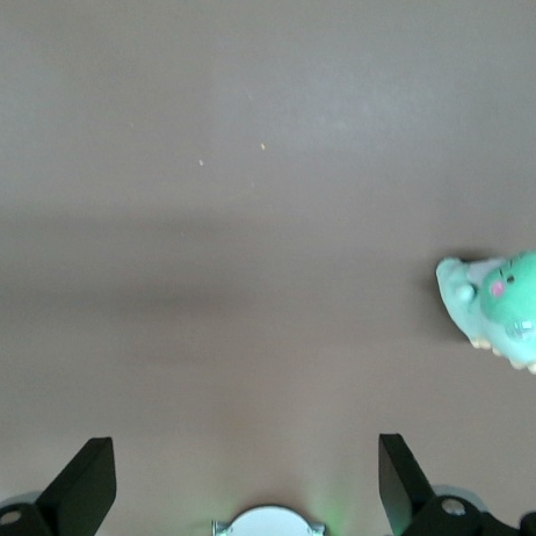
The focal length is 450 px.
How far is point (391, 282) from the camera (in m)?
0.631
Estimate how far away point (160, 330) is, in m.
0.646
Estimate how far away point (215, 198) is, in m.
0.597
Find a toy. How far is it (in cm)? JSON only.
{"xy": [518, 306], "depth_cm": 46.7}
